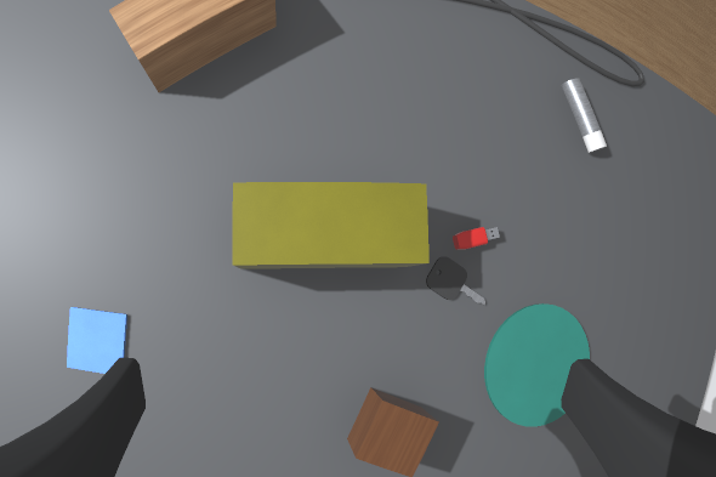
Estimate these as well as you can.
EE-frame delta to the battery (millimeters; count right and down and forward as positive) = (+224, -76, +277)
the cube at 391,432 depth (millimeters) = 303
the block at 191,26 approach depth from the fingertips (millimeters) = 231
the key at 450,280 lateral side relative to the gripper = right
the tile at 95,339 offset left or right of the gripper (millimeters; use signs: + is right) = -172
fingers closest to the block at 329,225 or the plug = block
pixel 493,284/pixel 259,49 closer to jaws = pixel 493,284
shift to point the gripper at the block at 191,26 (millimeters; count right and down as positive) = (-91, -125)
